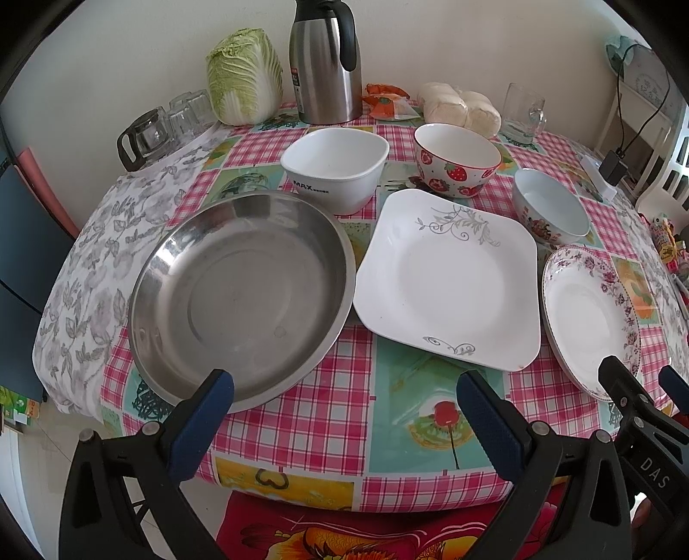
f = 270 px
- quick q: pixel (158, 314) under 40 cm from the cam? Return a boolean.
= true
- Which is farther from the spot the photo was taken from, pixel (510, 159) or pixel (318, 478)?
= pixel (510, 159)
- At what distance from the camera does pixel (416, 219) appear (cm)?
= 25.9
